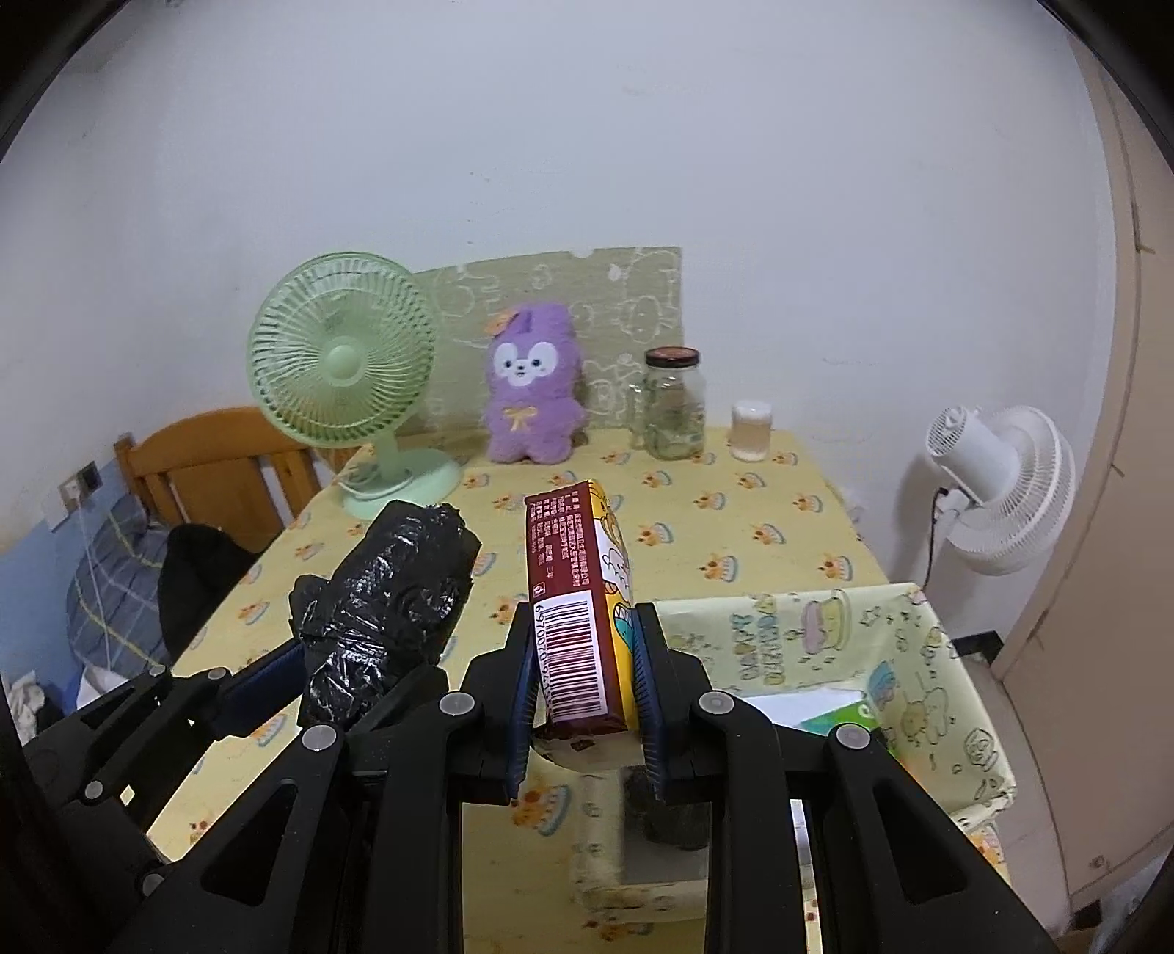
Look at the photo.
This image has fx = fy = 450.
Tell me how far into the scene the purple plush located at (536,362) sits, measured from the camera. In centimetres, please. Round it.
58 cm.
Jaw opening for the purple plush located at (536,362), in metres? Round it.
0.12 m.
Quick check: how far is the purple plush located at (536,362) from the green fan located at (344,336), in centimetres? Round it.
26 cm.
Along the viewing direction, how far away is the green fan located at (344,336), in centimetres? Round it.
38 cm.
